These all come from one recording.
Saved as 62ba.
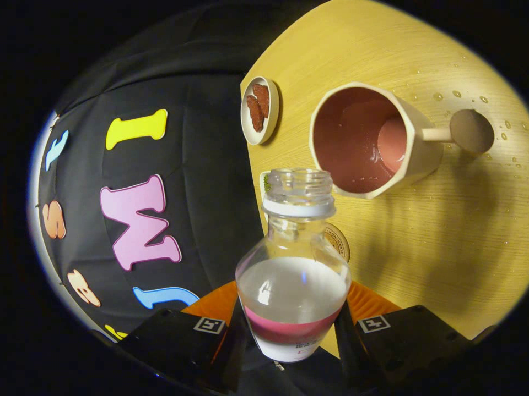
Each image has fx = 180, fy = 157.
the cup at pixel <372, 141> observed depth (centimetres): 15.7
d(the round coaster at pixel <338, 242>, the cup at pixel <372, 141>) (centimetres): 18.8
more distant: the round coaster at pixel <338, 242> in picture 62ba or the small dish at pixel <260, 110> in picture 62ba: small dish
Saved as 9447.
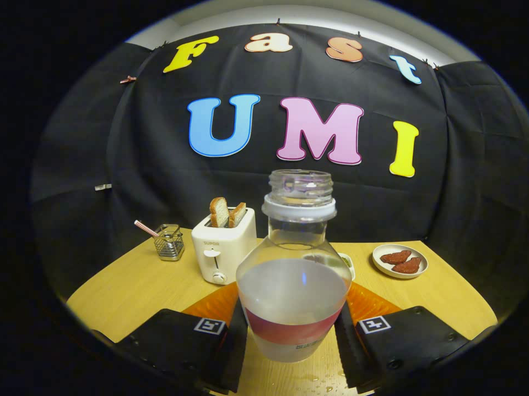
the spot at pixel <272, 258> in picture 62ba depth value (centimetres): 8.3
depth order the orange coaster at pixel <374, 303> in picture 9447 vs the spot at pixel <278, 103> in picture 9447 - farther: spot at pixel <278, 103> in picture 9447
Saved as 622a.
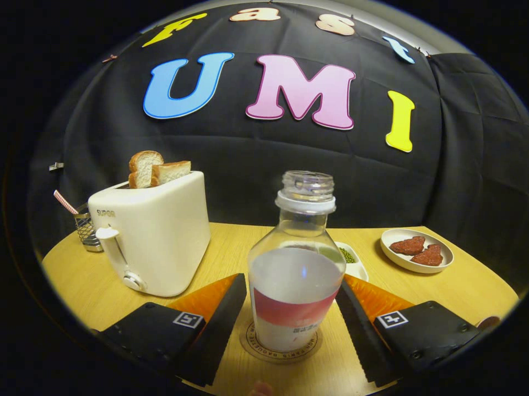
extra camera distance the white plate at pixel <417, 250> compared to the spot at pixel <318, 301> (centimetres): 19.3
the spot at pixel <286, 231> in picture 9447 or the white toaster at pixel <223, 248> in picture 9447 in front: spot at pixel <286, 231> in picture 9447
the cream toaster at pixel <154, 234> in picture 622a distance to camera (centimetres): 16.5
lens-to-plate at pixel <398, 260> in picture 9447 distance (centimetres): 40.6
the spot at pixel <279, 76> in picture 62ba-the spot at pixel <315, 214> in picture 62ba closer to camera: spot at pixel <315, 214> in picture 62ba
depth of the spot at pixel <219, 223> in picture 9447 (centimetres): 43.8
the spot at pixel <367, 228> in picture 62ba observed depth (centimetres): 21.6
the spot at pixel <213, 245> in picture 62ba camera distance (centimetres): 62.5
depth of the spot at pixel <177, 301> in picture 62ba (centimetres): 53.9
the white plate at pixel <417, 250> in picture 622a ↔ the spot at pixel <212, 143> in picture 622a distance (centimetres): 61.2
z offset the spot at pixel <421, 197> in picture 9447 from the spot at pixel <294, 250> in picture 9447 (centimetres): 58.3
